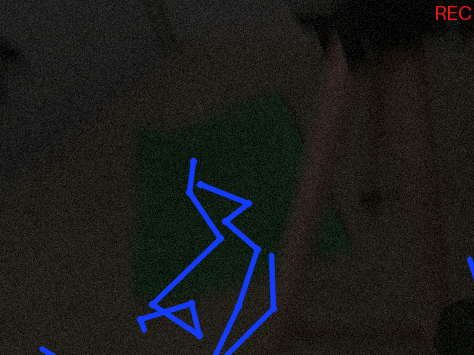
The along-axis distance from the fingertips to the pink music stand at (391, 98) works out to 5.8 inches.
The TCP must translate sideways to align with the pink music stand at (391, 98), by 3.3 inches right.
